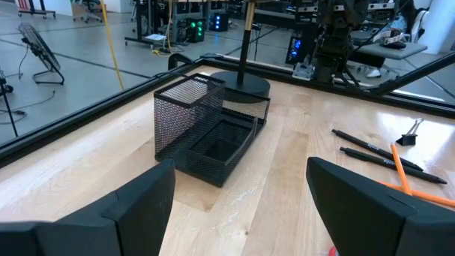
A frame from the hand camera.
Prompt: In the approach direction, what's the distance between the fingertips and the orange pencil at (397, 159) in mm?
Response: I'd say 241 mm.

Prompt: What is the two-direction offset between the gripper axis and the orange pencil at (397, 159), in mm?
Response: You'd move 273 mm right and 127 mm down.

